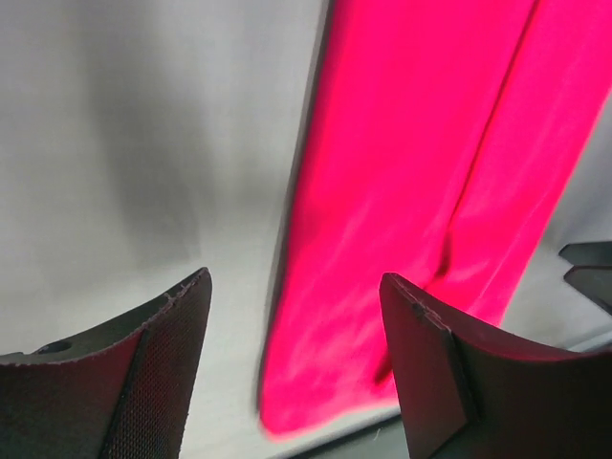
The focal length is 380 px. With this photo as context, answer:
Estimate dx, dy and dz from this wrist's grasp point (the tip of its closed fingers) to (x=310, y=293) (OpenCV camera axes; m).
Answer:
(0.005, 0.013, 0.045)

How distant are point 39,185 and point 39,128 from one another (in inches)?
0.75

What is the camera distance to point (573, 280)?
0.246 metres

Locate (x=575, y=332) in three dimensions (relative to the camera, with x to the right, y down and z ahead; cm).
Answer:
(29.0, 10.9, 40.1)

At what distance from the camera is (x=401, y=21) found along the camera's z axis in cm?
14.6

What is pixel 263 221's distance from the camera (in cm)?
16.6

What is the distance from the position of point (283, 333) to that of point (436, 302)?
0.359 ft

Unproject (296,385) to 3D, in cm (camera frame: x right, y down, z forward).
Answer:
(-0.6, 9.2, 22.4)

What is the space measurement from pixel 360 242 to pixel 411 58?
88 mm

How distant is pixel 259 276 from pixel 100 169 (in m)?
0.083

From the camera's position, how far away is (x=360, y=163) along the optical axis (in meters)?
0.170

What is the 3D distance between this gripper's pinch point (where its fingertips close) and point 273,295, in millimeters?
44

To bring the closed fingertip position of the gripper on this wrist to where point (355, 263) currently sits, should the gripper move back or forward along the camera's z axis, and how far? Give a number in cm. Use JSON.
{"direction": "forward", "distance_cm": 4.9}

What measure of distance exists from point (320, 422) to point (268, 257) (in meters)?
0.142

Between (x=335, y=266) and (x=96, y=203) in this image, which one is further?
(x=335, y=266)

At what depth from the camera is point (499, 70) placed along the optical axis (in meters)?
0.180

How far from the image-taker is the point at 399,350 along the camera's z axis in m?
0.121

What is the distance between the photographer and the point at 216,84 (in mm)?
132

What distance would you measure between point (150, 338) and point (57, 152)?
0.075 metres

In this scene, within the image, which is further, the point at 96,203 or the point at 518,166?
the point at 518,166

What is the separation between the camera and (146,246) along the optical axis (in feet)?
0.486

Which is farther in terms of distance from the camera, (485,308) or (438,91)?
(485,308)

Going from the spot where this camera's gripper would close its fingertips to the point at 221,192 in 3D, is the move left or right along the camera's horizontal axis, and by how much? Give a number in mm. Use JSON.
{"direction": "left", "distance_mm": 31}

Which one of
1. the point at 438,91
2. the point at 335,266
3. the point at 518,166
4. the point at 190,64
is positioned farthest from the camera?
the point at 518,166

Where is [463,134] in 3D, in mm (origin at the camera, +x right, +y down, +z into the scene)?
(80, -50, 191)

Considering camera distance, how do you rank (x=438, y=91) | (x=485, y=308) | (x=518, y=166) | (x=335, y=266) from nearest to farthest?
(x=438, y=91) → (x=335, y=266) → (x=518, y=166) → (x=485, y=308)

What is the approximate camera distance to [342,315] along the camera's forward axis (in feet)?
0.701
